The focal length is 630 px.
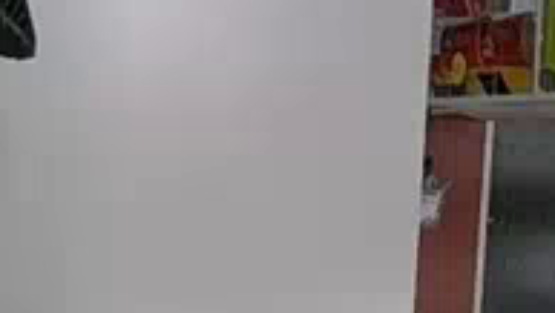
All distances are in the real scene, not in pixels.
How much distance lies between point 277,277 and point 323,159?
9.3 cm

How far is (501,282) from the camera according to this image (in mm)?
3494

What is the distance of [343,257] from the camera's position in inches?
18.66

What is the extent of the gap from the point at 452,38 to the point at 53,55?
57.39 inches

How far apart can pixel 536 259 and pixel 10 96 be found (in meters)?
4.228

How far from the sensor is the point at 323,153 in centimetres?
45.1

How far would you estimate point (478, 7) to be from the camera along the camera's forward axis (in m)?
1.572

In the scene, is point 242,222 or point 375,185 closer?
point 242,222

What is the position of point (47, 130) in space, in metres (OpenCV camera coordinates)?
(-0.103, -0.011, 0.283)

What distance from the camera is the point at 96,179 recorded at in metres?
0.303

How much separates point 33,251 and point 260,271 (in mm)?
160

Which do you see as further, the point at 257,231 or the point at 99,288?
the point at 257,231

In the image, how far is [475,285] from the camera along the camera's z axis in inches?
124.61

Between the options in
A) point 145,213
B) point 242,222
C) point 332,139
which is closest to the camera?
point 145,213

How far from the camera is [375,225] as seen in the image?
510 mm

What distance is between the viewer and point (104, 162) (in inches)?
12.08

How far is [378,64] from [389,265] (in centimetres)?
16.9

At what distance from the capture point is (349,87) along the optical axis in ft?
1.560

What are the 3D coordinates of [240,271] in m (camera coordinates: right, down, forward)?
(-0.023, 0.072, 0.385)

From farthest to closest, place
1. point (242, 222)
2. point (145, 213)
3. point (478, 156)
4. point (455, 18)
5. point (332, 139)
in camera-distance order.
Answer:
point (478, 156) > point (455, 18) > point (332, 139) > point (242, 222) > point (145, 213)

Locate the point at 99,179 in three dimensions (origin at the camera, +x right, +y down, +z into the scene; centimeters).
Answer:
(-8.7, 1.2, 30.5)

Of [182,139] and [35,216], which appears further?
[182,139]

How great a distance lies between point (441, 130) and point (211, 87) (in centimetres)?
265.2
